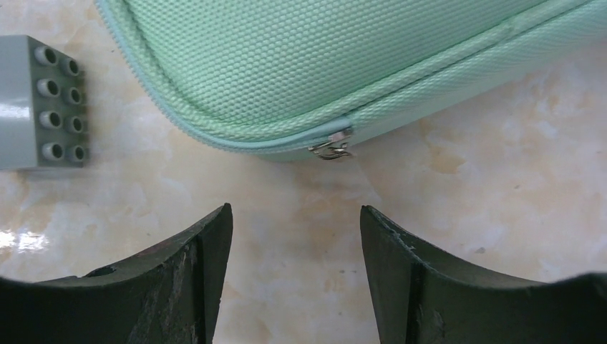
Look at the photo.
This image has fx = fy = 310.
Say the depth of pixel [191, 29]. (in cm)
8.5 cm.
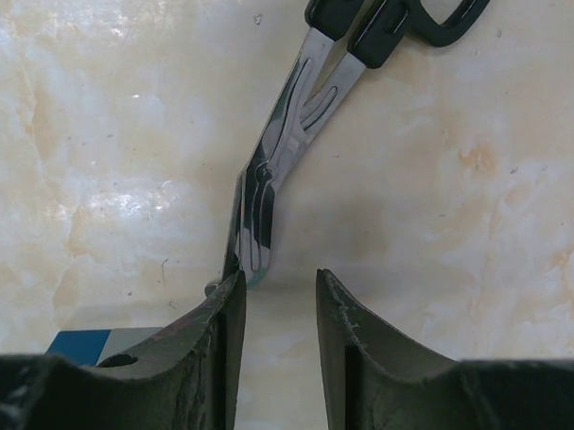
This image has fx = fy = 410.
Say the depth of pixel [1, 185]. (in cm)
13.0 cm.
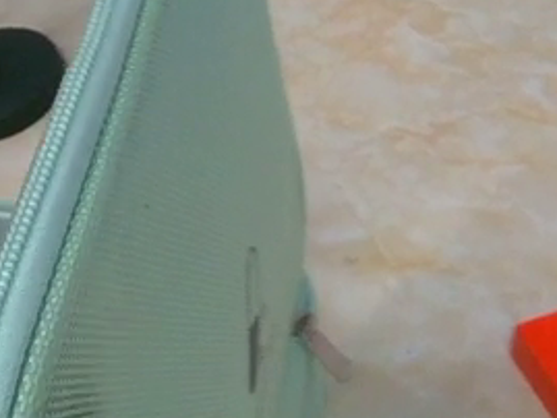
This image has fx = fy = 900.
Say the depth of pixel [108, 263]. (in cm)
14.0 cm.
